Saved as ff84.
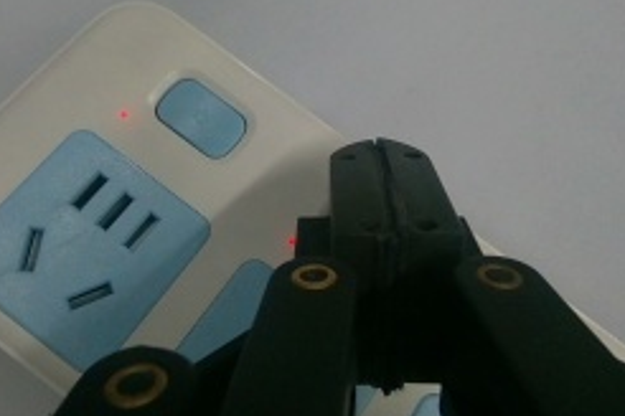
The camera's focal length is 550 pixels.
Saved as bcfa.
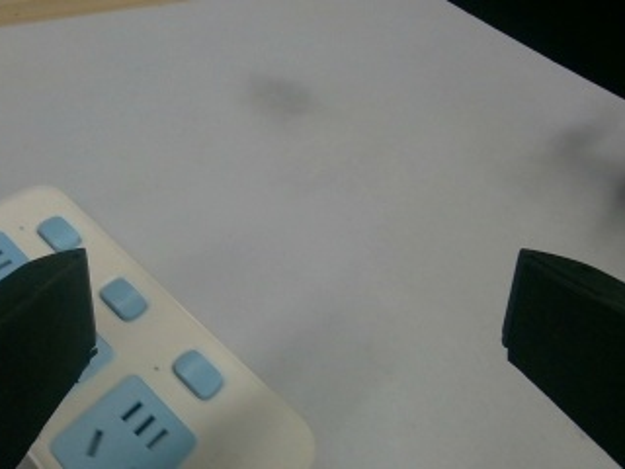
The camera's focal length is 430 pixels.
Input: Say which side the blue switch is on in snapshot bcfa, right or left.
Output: left
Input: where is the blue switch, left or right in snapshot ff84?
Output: left
